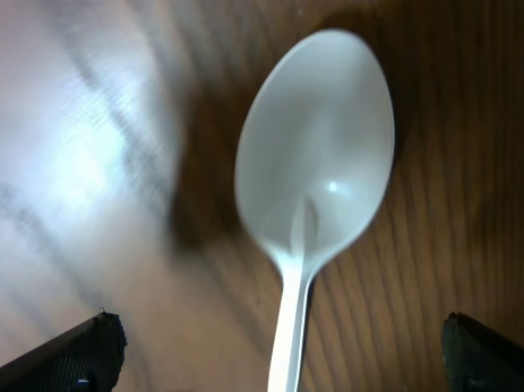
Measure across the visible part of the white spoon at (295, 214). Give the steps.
Real size ≈ 3.6 cm
Edges: (235, 195), (357, 235)
Size in pixels = sqrt((357 - 235)^2 + (235 - 195)^2) = 128 px
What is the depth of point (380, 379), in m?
0.147
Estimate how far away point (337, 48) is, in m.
0.082
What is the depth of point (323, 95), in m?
0.087
